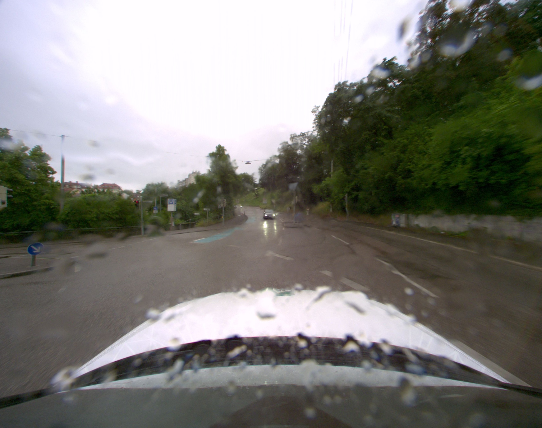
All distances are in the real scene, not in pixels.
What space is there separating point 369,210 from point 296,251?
17.6 m

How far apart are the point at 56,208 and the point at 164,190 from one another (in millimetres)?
53755

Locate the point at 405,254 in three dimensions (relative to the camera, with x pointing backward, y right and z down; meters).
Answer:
(-7.04, 4.55, 1.44)

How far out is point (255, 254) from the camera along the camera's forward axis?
24.2 feet

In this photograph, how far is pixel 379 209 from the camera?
21210 millimetres

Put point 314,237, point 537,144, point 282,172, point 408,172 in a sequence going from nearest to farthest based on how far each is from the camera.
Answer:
point 537,144
point 314,237
point 408,172
point 282,172

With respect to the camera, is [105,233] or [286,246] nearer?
[286,246]

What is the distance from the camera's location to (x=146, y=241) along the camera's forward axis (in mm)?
13077

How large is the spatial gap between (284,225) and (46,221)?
21810mm

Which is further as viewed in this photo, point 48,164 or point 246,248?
point 48,164

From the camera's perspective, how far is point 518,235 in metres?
8.06

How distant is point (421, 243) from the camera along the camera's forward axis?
909 cm

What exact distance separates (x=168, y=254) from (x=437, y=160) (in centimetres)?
1371

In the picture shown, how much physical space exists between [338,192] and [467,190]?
17025 mm

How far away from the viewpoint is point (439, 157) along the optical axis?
10404mm

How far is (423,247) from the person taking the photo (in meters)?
8.30

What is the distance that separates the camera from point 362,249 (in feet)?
26.3

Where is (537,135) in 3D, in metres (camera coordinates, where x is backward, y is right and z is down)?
(-6.47, 8.40, -2.43)

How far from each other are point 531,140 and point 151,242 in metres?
18.6

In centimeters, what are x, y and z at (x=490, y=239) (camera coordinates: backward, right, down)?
(-901, 959, 118)

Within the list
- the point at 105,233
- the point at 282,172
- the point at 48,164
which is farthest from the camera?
the point at 282,172

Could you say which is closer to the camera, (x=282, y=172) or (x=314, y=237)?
(x=314, y=237)

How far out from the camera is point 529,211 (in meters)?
7.65
